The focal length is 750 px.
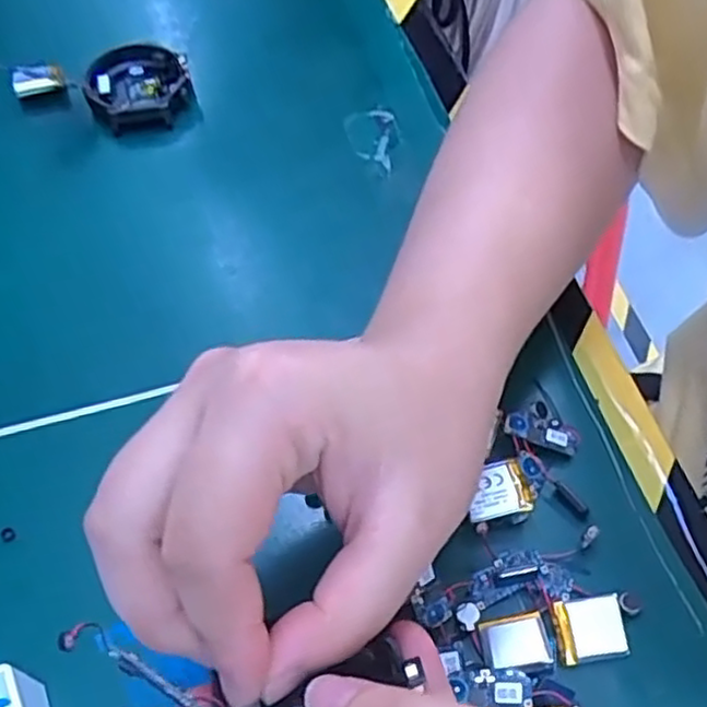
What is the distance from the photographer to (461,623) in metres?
0.24

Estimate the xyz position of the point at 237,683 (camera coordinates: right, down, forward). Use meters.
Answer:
(-0.027, 0.078, 0.167)

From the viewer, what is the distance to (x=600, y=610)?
9.34 inches

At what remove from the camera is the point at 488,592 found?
0.25 m

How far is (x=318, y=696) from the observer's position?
0.538 feet

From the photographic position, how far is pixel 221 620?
16.2 centimetres

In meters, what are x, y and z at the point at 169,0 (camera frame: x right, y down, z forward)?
(-0.096, -0.181, 0.472)

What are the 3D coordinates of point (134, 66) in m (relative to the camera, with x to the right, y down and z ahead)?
(-0.107, -0.135, 0.433)

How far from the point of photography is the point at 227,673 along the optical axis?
0.545 ft

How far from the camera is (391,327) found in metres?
0.23

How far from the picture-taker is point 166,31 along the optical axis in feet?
1.48

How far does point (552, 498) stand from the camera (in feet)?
0.89
